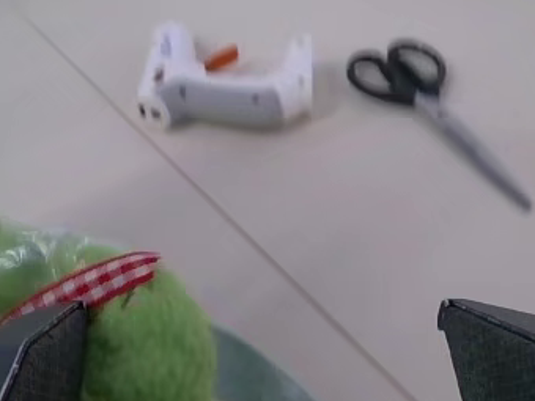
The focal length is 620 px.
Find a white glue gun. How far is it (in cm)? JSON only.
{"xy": [177, 90], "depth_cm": 43.5}
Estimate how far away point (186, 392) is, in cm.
10.4
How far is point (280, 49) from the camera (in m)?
0.500
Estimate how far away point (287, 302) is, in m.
0.334
